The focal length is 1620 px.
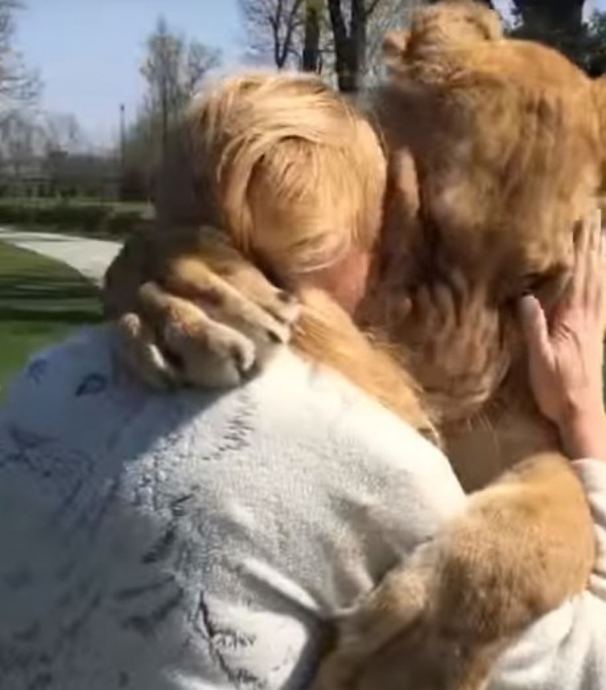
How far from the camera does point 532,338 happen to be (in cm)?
102

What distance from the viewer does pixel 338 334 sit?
93cm

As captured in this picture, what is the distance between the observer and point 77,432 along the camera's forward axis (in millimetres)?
915

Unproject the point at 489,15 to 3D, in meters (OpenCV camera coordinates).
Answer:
(0.12, -0.22, 1.07)

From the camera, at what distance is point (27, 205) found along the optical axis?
1203 millimetres

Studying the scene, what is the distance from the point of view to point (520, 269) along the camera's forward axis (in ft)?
3.32

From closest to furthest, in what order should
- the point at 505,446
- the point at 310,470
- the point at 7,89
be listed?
the point at 310,470
the point at 505,446
the point at 7,89

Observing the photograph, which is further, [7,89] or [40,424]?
[7,89]

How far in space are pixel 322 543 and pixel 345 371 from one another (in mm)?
100

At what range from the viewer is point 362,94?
1.04 meters

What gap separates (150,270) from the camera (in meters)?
0.97

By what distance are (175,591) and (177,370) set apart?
0.12m

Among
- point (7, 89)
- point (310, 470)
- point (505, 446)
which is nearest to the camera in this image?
point (310, 470)

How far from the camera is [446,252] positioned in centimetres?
100

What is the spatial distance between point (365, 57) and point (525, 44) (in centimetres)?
11

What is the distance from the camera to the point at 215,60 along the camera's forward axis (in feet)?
3.70

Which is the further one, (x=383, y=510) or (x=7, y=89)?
(x=7, y=89)

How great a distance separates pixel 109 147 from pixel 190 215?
231mm

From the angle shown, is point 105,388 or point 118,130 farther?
point 118,130

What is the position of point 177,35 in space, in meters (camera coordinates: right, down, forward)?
(-0.09, -0.23, 1.21)

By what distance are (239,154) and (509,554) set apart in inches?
10.8

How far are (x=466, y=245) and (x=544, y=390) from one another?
11 centimetres

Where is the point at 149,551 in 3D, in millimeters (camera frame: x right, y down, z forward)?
(-84, 113, 887)
